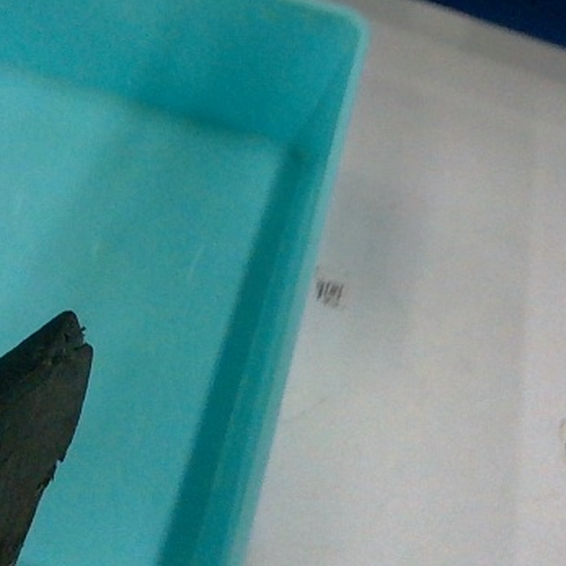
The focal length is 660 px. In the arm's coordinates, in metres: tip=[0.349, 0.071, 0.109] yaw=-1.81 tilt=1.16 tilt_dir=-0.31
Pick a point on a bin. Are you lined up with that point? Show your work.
Bin: at (10, 191)
Spot straight below the gripper: (243, 539)
Gap right in the image ~ -0.129 m
Gap up in the image ~ 0.149 m
Image right, in the arm's axes = (cos(yaw), sin(yaw)) = (cos(-1.81), sin(-1.81)) = (-0.237, -0.972)
Image up, in the arm's axes = (-sin(yaw), cos(yaw)) = (0.972, -0.237)
Move = gap right * image right + gap up * image up = -0.129 * (-0.237, -0.972) + 0.149 * (0.972, -0.237) = (0.175, 0.090) m
New position = tip + move = (0.349, 0.071) + (0.175, 0.090) = (0.524, 0.161) m
Length of the move = sqrt(0.175**2 + 0.090**2) = 0.197 m
Lined up (within 0.02 m)? 0.197 >= 0.02, so no
